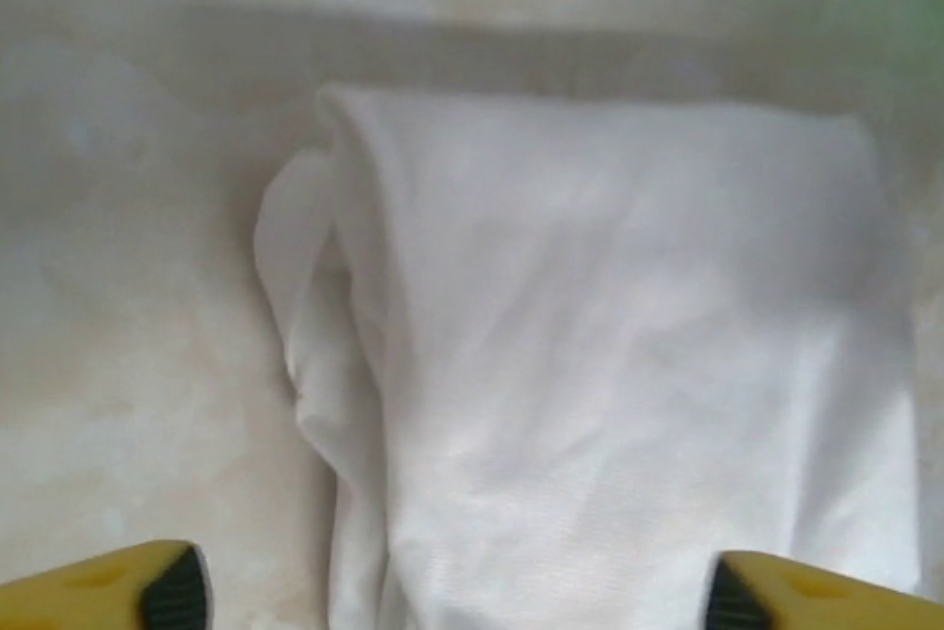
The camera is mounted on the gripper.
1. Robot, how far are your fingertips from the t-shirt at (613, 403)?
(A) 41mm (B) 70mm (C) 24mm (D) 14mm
B
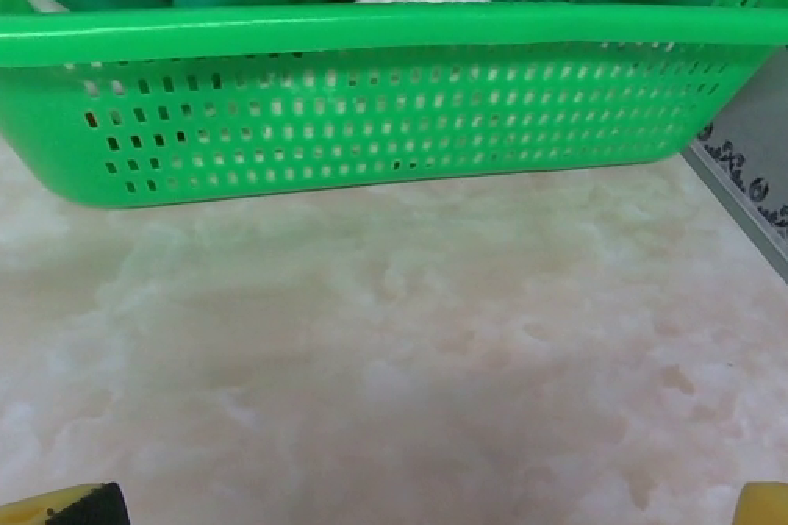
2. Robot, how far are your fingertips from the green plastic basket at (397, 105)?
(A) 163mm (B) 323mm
A
